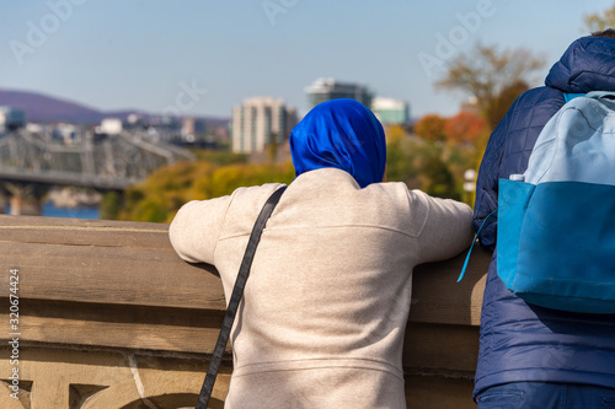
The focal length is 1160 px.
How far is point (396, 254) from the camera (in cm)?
270.9
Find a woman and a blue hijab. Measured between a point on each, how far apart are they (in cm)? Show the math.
Woman: pixel (325, 267), depth: about 266.6 cm
Blue hijab: pixel (340, 141), depth: about 283.1 cm
Difference across the image: about 30.0 cm
Depth difference = 283.1 - 266.6 = 16.5 cm
Straight-line distance = sqrt(difference across the image^2 + depth difference^2) = sqrt(30.0^2 + 16.5^2) = 34.2 cm
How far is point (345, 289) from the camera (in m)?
2.654
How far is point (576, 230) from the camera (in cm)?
248.9
